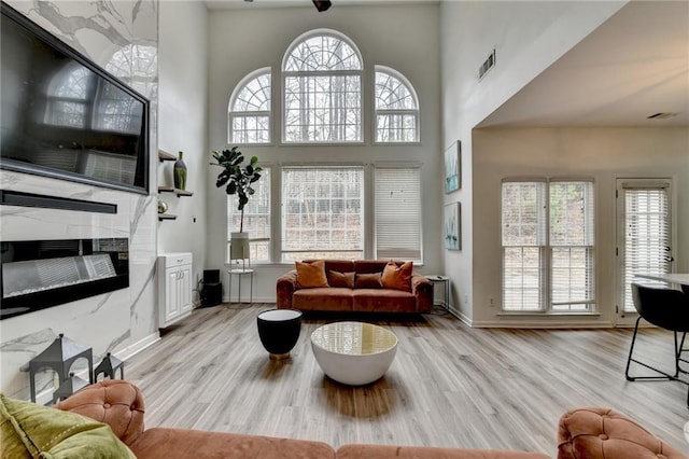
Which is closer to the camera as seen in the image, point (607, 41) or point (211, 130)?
point (607, 41)

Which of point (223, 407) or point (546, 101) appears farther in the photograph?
point (546, 101)

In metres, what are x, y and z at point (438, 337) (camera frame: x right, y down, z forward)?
(1.19, 1.36, 3.71)

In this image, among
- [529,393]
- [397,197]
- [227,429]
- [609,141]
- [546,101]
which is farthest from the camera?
[397,197]

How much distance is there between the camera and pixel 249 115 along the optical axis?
18.6ft

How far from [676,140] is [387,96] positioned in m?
4.25

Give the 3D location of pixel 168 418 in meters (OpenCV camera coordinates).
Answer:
(-1.24, 1.33, 2.07)

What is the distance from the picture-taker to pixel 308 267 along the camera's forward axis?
4820 millimetres

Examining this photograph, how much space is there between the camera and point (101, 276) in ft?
9.23

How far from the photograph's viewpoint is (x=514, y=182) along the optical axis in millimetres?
4070

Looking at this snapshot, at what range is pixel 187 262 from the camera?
413 cm

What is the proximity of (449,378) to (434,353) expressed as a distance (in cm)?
55

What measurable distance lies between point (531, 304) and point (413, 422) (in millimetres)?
2906

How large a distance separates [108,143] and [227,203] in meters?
2.67

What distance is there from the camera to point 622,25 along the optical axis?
195 centimetres

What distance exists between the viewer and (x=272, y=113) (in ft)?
18.4

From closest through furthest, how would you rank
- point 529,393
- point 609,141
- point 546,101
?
1. point 529,393
2. point 546,101
3. point 609,141

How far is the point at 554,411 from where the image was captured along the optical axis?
2.20 meters

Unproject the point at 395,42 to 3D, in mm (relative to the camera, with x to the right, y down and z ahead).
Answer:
(958, -3499, 5512)

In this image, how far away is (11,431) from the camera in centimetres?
65

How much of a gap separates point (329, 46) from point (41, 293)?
5.65 m

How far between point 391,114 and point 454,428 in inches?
199
